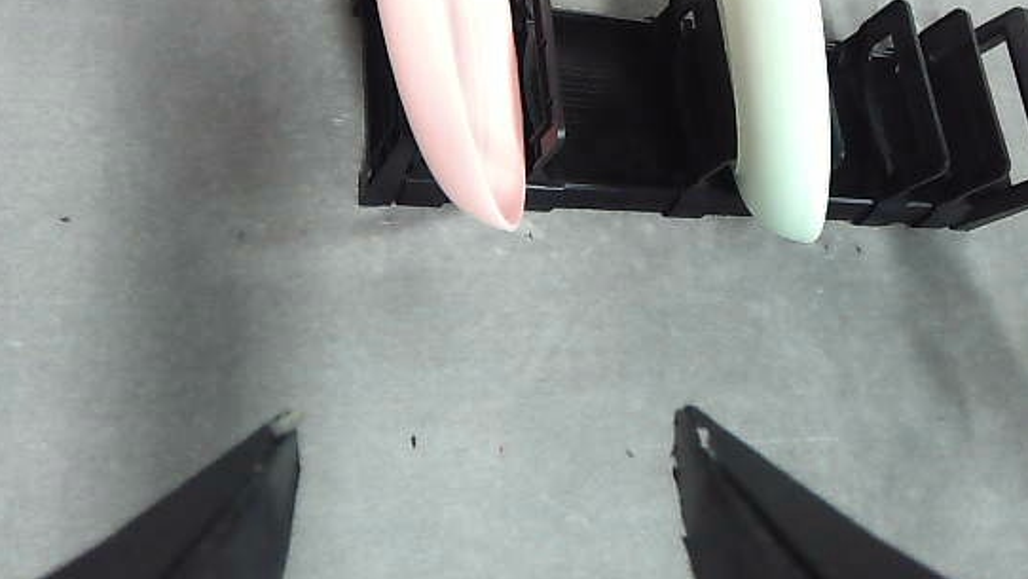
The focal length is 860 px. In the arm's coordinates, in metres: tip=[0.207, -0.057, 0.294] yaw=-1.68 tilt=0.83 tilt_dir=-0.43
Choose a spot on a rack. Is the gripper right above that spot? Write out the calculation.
Rack: pixel (624, 124)
Spot straight below the gripper: (280, 558)
Error right in the picture ≈ 0.163 m
Error up in the picture ≈ 0.224 m
Picture right, in the arm's axes = (cos(yaw), sin(yaw)) = (cos(-1.68), sin(-1.68)) = (-0.109, -0.994)
Picture up, in the arm's axes = (-sin(yaw), cos(yaw)) = (0.994, -0.109)
Move = error right * picture right + error up * picture up = 0.163 * (-0.109, -0.994) + 0.224 * (0.994, -0.109) = (0.205, -0.186) m
Goal = tip + move = (0.207, -0.057) + (0.205, -0.186) = (0.412, -0.243) m
Distance to move = sqrt(0.205^2 + (-0.186)^2) = 0.277 m
Lined up (within 0.02 m)? 0.277 >= 0.02, so no
